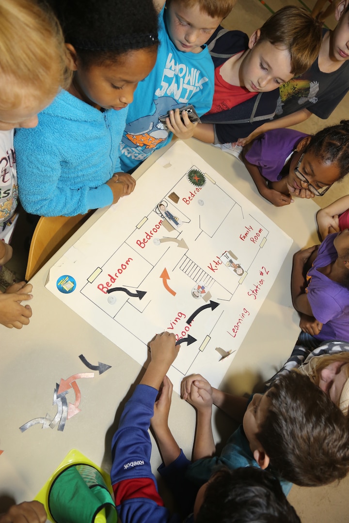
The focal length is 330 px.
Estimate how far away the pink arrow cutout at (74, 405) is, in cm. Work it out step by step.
Opposite edges: (75, 380), (71, 417)
Real span ≈ 7.3 cm
Apparent span = √((75 - 71)² + (417 - 380)²) = 37 px
Distance from the camera = focal length × real span / apparent span = 330 × 7.3 / 37 = 65.1 cm
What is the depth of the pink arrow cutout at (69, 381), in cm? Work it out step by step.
Opposite edges: (57, 391), (93, 373)
Real span ≈ 8.0 cm
Apparent span = √((93 - 57)² + (391 - 373)²) = 40 px
Distance from the camera = focal length × real span / apparent span = 330 × 8.0 / 40 = 66.0 cm
